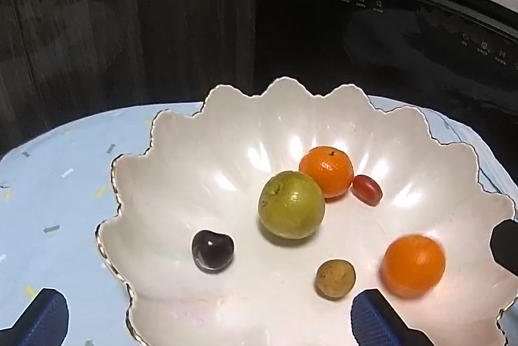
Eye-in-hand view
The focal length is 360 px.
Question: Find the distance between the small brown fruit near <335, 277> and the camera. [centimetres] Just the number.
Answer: 21.2

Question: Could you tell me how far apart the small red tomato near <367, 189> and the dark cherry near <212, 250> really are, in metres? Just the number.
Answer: 0.144

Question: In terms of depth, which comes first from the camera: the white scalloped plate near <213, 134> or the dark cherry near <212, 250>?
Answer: dark cherry

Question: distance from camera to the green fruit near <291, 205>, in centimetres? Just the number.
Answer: 23.2

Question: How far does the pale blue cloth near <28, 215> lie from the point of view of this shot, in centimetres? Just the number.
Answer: 28.8

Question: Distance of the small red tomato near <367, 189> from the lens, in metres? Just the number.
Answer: 0.277

